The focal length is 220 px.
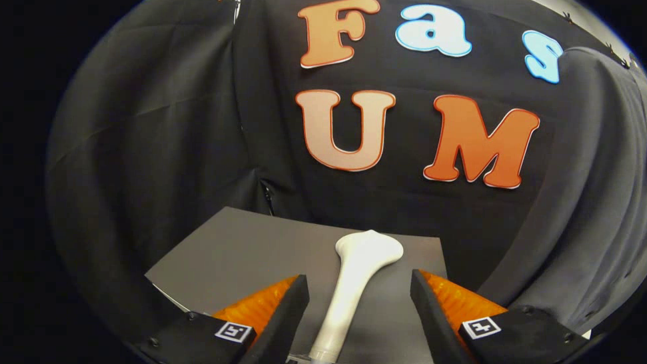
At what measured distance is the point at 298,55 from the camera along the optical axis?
26.53 inches

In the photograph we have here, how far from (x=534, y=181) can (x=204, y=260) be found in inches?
41.73

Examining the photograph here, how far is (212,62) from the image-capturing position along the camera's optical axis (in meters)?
0.624

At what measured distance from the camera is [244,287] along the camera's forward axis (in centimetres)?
32.6

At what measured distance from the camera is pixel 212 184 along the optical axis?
0.812 metres

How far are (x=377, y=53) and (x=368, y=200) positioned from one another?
64.9cm

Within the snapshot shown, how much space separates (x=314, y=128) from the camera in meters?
0.816

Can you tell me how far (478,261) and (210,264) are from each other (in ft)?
3.406

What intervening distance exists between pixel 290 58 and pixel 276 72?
9.2 centimetres

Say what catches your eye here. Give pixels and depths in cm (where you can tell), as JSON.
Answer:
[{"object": "flat dark grey table", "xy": [240, 253], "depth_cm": 41.5}, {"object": "dark grey garment", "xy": [600, 207]}, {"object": "white plastic garment steamer", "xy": [354, 288]}]

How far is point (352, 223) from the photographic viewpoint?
0.949 metres

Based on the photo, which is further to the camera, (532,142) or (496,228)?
(496,228)

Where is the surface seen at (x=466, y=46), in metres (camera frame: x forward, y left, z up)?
(0.440, -0.436, 0.527)

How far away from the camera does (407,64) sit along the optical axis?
0.561 meters

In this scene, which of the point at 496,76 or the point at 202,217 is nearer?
the point at 496,76

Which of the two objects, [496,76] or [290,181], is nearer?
[496,76]

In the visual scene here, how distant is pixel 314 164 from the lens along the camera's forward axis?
35.26 inches

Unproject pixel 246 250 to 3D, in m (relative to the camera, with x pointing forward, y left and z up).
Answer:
(0.426, 0.173, -0.167)
